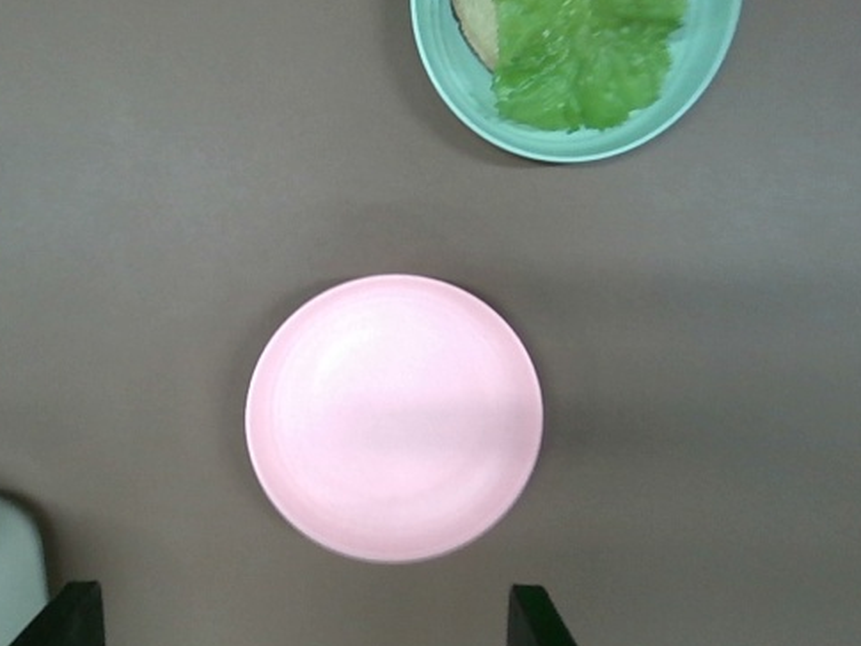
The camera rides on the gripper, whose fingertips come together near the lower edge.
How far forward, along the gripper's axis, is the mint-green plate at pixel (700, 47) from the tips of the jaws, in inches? 11.1 in
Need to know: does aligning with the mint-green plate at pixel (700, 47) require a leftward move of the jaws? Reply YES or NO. NO
